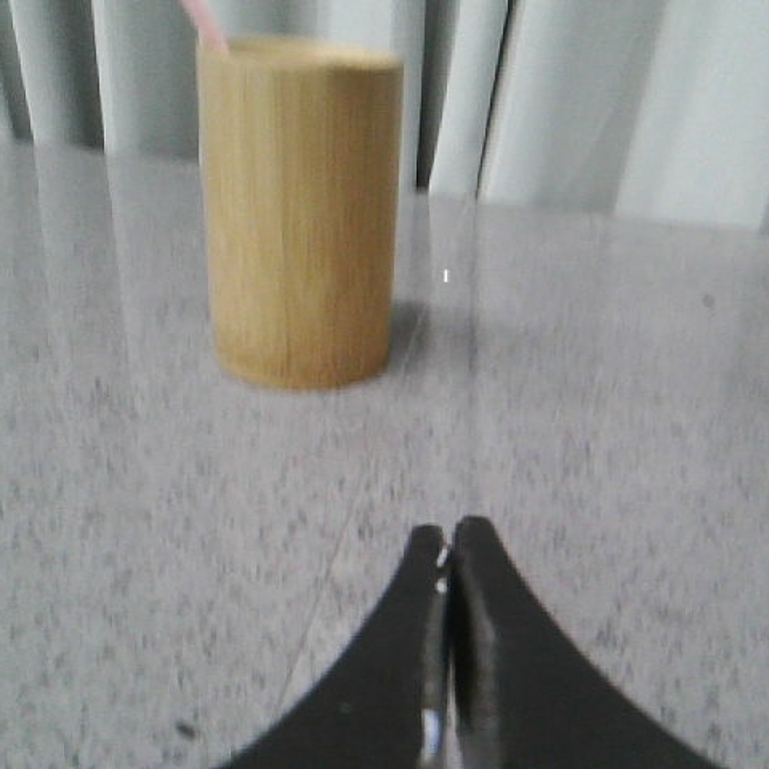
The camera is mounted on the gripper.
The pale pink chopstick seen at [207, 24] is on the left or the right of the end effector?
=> For the pale pink chopstick seen at [207, 24], it's left.
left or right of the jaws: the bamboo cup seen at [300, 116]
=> The answer is left.
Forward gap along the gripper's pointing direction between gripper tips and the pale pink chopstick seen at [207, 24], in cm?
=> Looks like 22.8 centimetres.
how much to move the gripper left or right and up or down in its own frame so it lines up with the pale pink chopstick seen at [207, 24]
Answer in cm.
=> To line the gripper up with the pale pink chopstick seen at [207, 24] in its own frame, it should move 9.5 centimetres to the left and 8.6 centimetres up.
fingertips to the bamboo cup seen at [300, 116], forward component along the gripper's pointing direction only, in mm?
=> Roughly 200 millimetres ahead of the tips.
